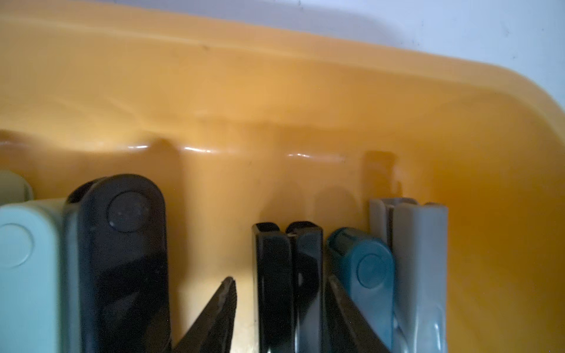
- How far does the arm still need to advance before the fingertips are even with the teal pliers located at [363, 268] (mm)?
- About 9 millimeters
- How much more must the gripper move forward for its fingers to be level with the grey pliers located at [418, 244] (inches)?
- About 0.5 inches
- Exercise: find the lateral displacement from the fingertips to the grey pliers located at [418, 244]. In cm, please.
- 6.9 centimeters right
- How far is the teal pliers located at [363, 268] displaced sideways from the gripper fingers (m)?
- 0.042 meters right
